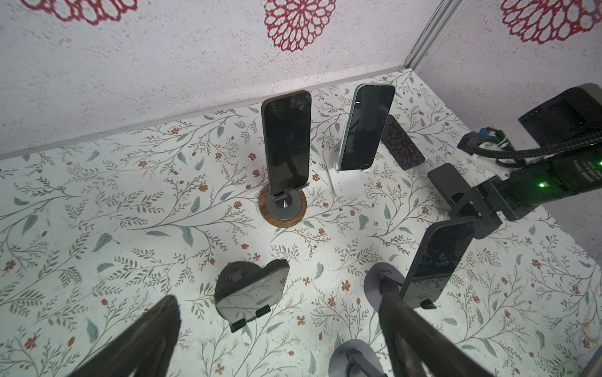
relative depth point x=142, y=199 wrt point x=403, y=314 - 12 inches
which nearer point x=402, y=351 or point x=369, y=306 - point x=402, y=351
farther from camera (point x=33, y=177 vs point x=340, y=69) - point x=340, y=69
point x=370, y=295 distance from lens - 14 inches
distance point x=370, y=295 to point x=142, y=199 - 17 inches
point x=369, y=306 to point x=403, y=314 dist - 13 inches
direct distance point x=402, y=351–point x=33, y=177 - 22 inches
